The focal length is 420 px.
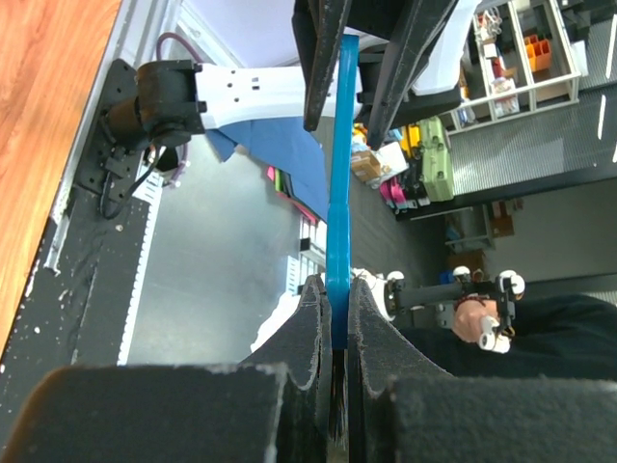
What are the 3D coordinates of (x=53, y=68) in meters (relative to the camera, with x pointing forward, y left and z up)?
(0.515, 0.299, 0.193)

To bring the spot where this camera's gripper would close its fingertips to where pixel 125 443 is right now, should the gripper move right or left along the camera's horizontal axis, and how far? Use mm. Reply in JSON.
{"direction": "left", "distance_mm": 25}

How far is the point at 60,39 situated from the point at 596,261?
4.249 meters

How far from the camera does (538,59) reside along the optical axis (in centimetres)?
377.2

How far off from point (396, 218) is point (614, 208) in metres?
2.014

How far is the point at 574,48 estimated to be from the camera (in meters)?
3.674

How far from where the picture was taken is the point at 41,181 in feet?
1.567

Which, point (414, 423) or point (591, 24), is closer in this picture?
point (414, 423)

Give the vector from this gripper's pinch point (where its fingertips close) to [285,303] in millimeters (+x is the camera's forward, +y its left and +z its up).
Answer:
(694, 55, -126)

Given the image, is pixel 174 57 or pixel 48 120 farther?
pixel 174 57

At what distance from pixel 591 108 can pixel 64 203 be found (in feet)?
14.487

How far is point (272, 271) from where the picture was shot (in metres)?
0.827

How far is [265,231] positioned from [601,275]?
11.887 feet

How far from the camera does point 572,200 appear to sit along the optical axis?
3.768 meters

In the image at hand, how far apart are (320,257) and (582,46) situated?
4.099m

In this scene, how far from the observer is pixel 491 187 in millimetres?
3928

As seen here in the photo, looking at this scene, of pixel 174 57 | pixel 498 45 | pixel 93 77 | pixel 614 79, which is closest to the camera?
pixel 93 77

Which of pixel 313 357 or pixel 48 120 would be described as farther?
pixel 48 120

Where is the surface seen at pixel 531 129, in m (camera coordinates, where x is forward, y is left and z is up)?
(3.850, -2.158, 0.985)

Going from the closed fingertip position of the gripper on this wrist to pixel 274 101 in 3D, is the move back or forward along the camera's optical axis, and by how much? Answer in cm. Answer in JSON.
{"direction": "forward", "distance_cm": 34.9}

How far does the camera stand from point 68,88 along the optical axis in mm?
526

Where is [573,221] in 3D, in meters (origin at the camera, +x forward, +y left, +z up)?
(3.726, -2.506, 0.096)

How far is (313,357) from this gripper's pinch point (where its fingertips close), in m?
0.071

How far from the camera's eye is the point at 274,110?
51.0 centimetres

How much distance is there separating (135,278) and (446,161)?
12.125ft

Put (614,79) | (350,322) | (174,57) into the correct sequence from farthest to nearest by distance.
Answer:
(614,79) → (174,57) → (350,322)

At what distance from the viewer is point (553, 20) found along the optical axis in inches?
146.50
